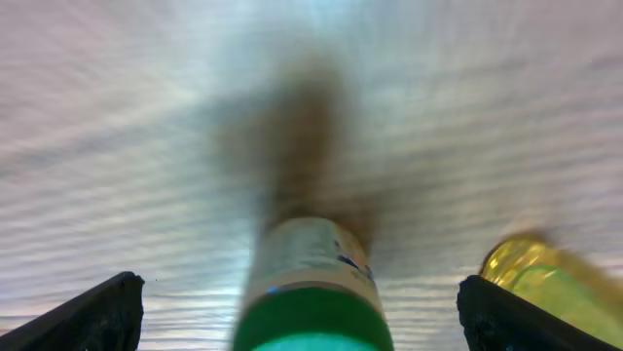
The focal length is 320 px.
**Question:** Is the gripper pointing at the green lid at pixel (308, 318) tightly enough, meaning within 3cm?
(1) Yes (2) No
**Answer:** (1) Yes

